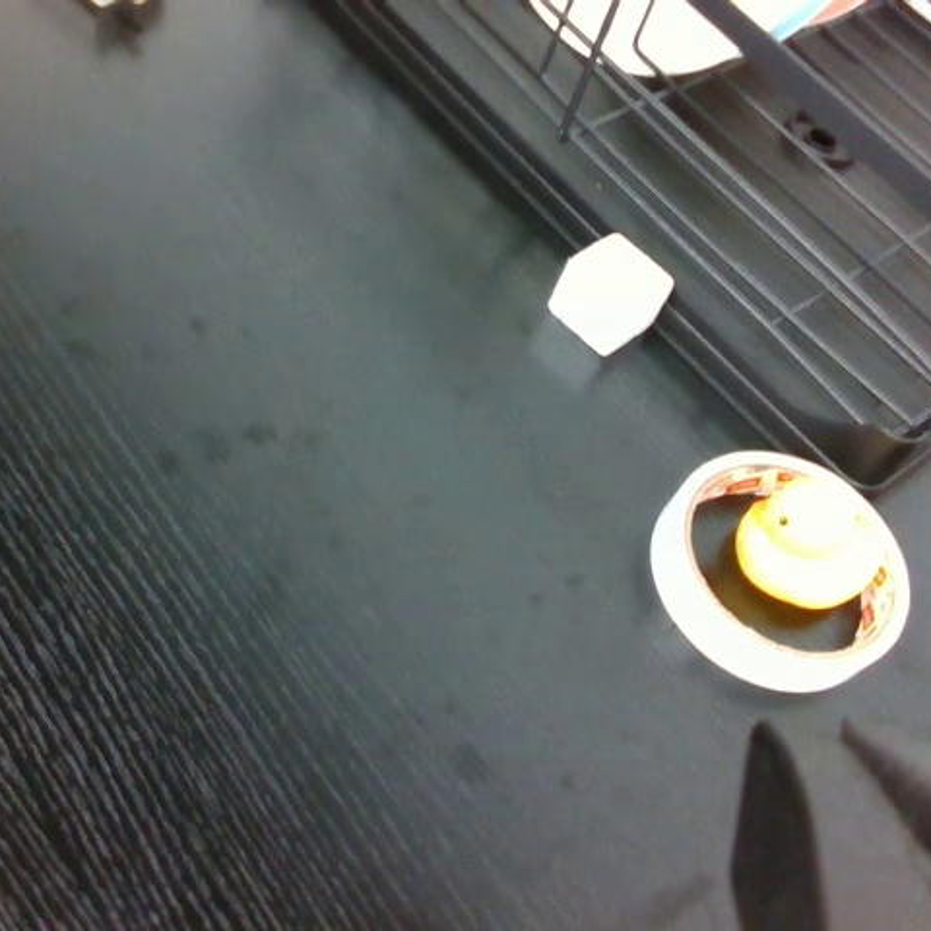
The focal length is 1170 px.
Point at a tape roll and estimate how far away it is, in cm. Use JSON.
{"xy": [761, 660], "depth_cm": 41.9}
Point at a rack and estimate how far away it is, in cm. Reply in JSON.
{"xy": [803, 179], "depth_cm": 56.1}
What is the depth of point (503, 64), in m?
0.558
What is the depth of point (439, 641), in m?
0.412
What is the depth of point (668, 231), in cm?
50.4
